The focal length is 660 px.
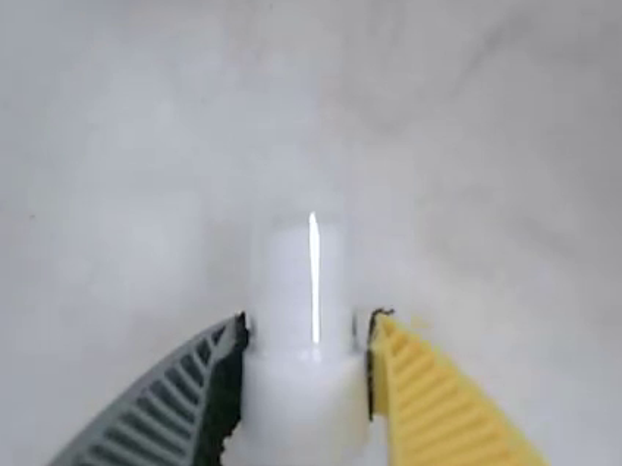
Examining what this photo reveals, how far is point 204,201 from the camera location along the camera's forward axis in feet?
0.49

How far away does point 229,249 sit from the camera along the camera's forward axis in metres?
0.15

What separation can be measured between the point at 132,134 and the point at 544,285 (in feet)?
0.32

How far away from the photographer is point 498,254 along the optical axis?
5.38 inches

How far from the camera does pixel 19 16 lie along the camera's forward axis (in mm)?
157

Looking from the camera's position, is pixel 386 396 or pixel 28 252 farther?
pixel 28 252

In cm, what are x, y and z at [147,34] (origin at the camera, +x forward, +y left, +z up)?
(15.0, 3.7, 4.5)

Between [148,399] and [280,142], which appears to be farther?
[280,142]

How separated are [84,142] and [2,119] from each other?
0.88 inches

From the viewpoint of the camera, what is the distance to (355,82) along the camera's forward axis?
141mm

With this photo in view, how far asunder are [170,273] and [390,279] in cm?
5.0

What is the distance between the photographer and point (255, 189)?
14.6 cm

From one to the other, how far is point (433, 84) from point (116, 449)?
92 mm

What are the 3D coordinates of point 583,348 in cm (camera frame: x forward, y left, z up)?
(13.3, -5.5, -2.3)

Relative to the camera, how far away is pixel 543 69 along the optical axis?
133 millimetres

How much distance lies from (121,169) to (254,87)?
0.120 feet

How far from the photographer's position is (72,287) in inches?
6.20

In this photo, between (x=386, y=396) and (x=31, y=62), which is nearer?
(x=386, y=396)

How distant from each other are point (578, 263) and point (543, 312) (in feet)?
0.04

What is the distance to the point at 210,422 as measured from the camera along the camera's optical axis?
0.338 ft

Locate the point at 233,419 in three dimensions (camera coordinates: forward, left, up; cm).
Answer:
(11.7, 1.4, -3.3)
